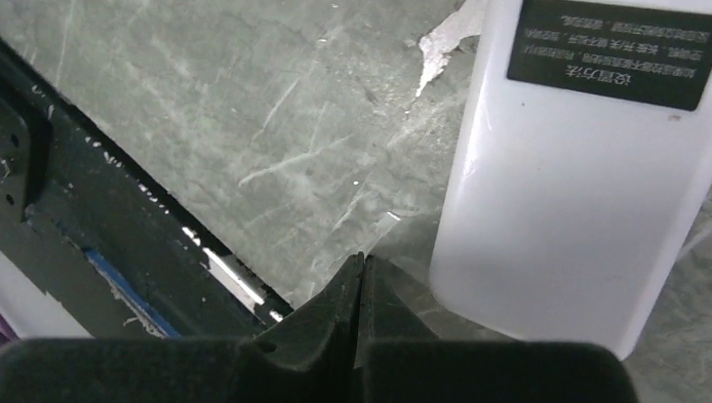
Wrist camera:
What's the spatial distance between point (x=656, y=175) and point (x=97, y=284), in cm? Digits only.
25.0
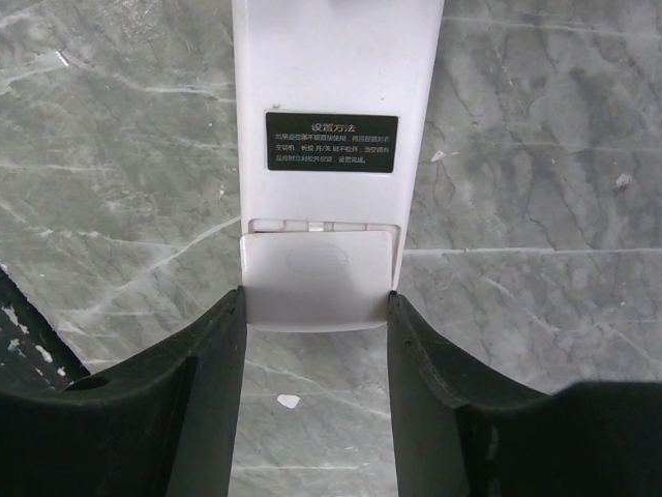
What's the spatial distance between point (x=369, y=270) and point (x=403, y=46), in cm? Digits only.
6.9
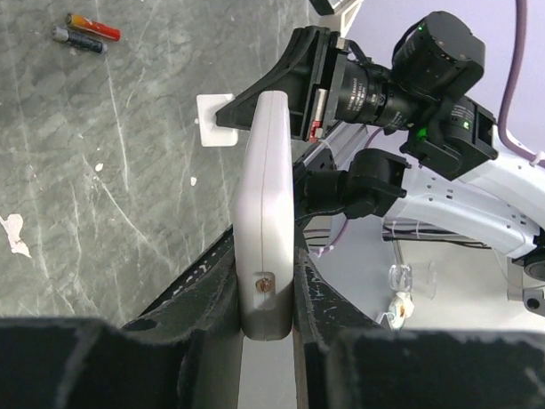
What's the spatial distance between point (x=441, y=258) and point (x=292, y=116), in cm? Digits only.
82.7
